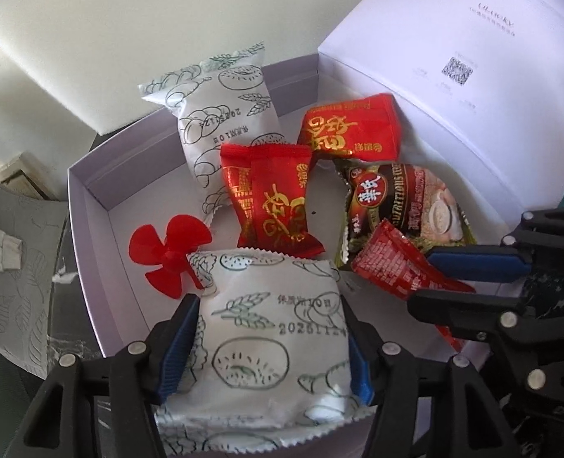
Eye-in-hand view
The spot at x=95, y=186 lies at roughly 5.6 in from the camera.
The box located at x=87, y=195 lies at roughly 5.4 in from the camera.
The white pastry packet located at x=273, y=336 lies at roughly 3.1 in from the camera.
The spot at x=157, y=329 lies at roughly 3.2 in from the camera.
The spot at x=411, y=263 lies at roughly 4.4 in from the camera.
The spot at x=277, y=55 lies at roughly 8.3 in from the camera.
